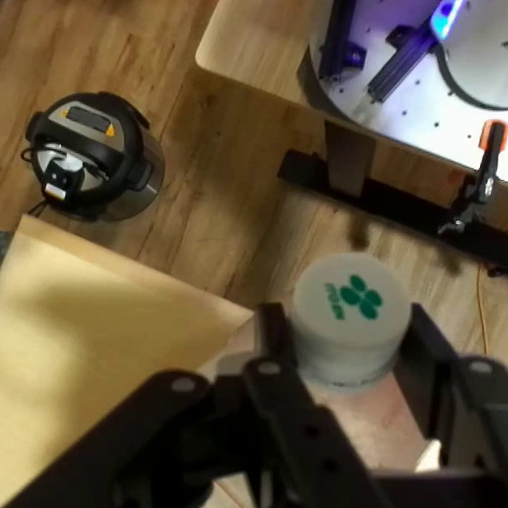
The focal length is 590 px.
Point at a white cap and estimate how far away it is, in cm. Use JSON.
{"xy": [350, 303], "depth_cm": 15.1}
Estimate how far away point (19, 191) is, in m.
1.677
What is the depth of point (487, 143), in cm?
66.5
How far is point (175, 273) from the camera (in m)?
1.571
